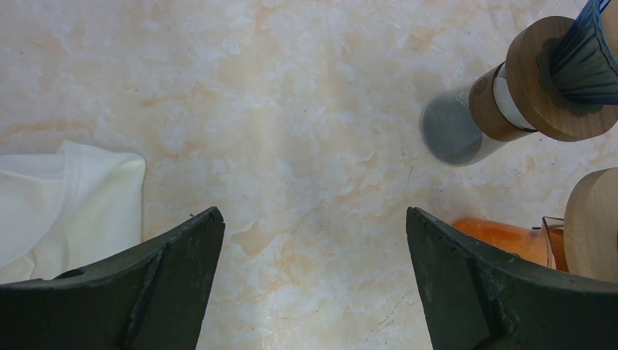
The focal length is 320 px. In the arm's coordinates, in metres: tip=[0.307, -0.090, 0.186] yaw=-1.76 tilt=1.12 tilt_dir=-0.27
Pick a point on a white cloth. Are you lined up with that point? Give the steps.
White cloth: pixel (69, 189)
Going straight down, the gripper lands at: (283, 234)
Offset right in the image ≈ -0.161 m
Offset up in the image ≈ 0.025 m
Image right, in the arm's axes = (cos(yaw), sin(yaw)) = (cos(-1.76), sin(-1.76)) = (-0.188, -0.982)
Image up, in the arm's axes = (-sin(yaw), cos(yaw)) = (0.982, -0.188)
Move = offset right · image right + offset up · image up = -0.161 · (-0.188, -0.982) + 0.025 · (0.982, -0.188) = (0.055, 0.153) m
New position = tip + move = (0.307, -0.090) + (0.055, 0.153) = (0.362, 0.063) m
Length of the move = √(0.055² + 0.153²) = 0.163 m
Lined up (within 0.02 m)? 0.163 ≥ 0.02, so no
